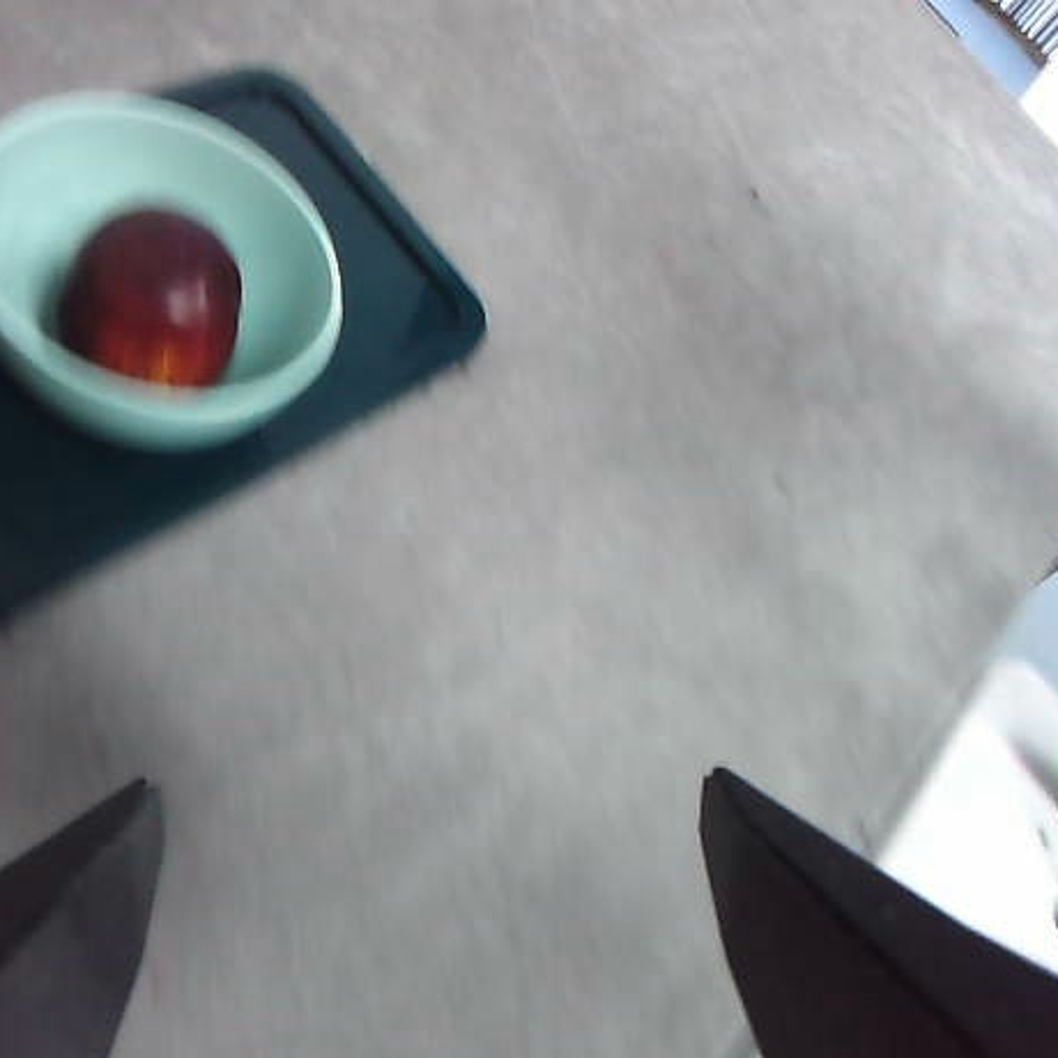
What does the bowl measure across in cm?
12.5 centimeters
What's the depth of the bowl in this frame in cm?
37.8 centimeters
